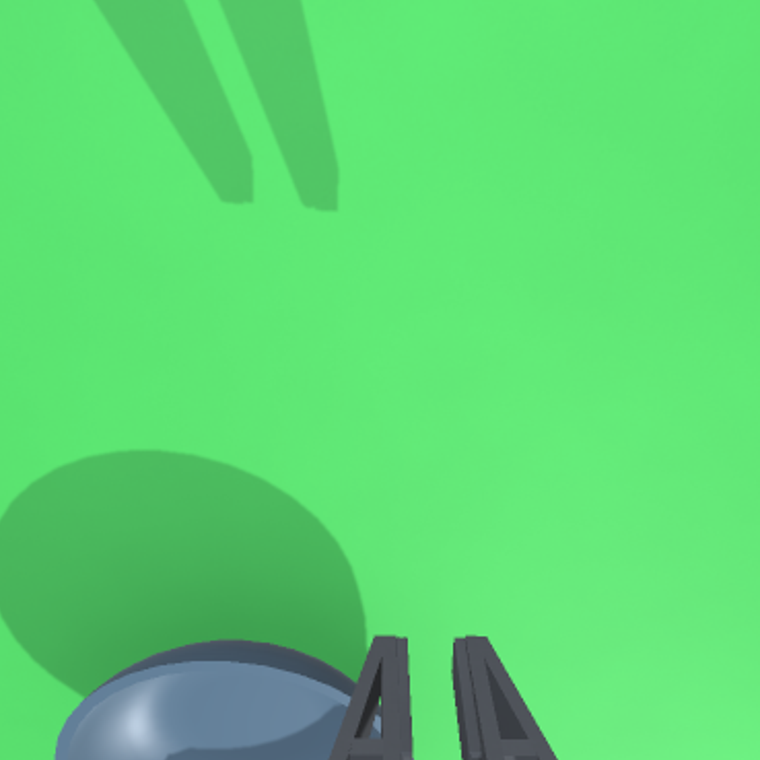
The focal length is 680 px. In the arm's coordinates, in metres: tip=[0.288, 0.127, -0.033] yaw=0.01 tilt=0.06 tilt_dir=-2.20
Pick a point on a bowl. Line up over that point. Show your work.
Bowl: at (211, 746)
Where the gripper would land: (424, 506)
Error right in the picture ≈ -0.055 m
Error up in the picture ≈ -0.080 m
Picture right, in the arm's axes = (cos(yaw), sin(yaw)) = (cos(0.01), sin(0.01)) = (1.000, 0.010)
Picture up, in the arm's axes = (-sin(yaw), cos(yaw)) = (-0.010, 1.000)
Move = error right · picture right + error up · picture up = -0.055 · (1.000, 0.010) + (-0.080) · (-0.010, 1.000) = (-0.054, -0.081) m
Target = tip + move = (0.288, 0.127) + (-0.054, -0.081) = (0.234, 0.046) m
Distance to move = √((-0.054)² + (-0.081)²) = 0.097 m
Lined up before moving (within 0.02 m)? 0.097 ≥ 0.02, so no
